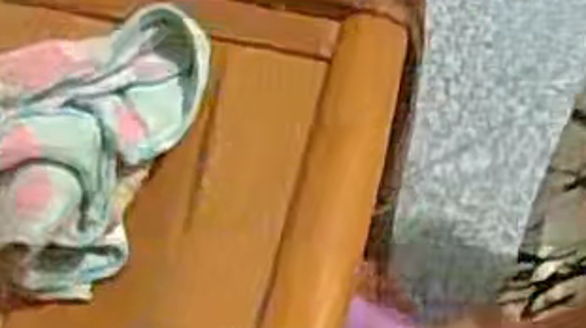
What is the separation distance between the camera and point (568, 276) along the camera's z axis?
1.844ft

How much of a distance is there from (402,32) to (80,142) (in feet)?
0.624

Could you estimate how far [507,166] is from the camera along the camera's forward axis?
0.910 m

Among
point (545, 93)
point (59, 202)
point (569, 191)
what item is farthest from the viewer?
point (545, 93)

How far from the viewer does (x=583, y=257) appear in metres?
0.557

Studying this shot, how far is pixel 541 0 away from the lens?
1.033 metres

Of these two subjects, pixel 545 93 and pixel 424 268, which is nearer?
pixel 424 268

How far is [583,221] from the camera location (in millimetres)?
560

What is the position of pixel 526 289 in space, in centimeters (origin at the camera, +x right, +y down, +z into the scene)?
(11.9, 6.4, 57.7)

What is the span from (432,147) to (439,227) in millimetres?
74

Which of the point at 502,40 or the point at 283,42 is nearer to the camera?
the point at 283,42

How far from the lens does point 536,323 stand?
1.872 ft

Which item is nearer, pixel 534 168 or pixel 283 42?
pixel 283 42

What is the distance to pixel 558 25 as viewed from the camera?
1013 millimetres

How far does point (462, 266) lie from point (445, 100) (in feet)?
0.517

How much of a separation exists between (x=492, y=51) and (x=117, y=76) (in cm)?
51.0

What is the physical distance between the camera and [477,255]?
85.8 centimetres

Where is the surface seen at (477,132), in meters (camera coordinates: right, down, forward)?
(0.150, -0.025, 0.930)

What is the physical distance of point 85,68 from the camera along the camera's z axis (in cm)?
53.5

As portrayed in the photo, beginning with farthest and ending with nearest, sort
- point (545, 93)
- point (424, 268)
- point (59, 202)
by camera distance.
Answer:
point (545, 93), point (424, 268), point (59, 202)

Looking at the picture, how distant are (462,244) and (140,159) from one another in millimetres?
406

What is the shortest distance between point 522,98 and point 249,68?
0.406 metres

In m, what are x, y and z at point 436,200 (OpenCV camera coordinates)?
(0.112, 0.029, 0.893)
